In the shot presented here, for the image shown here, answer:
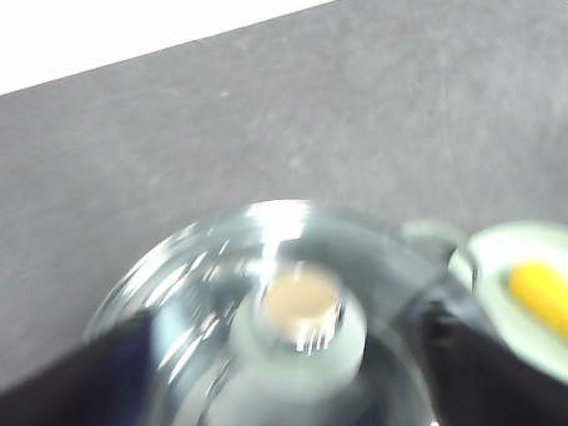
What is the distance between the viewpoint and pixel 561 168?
2.009 ft

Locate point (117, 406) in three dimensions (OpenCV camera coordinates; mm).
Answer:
(-31, 36, 105)

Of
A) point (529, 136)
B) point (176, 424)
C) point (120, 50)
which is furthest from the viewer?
point (120, 50)

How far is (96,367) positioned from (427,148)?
22.69 inches

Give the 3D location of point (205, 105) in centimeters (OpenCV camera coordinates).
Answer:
(-9.5, -12.9, 68.1)

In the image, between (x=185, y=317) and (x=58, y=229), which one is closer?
(x=185, y=317)

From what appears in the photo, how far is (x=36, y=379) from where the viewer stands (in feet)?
0.313

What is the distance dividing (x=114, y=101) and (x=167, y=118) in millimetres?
78

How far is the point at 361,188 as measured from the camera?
59.3 cm

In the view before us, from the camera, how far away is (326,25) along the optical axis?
799 millimetres

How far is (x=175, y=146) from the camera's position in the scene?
634 mm

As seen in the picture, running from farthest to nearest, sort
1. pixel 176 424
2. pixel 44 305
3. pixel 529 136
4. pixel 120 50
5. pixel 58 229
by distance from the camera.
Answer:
1. pixel 120 50
2. pixel 529 136
3. pixel 58 229
4. pixel 44 305
5. pixel 176 424

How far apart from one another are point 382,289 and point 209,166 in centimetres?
28.7

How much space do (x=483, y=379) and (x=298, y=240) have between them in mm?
305

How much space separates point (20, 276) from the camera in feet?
1.755

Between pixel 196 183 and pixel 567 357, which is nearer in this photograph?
pixel 567 357

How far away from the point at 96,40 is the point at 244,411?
21.43 inches

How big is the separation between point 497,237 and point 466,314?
0.689 feet

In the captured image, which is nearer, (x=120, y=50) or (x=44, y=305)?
(x=44, y=305)

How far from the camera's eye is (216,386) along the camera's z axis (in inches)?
15.16

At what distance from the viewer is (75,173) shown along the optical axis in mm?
623

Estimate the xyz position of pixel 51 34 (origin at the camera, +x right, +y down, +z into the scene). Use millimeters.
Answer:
(-279, -215, 687)

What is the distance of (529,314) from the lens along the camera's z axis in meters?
0.493
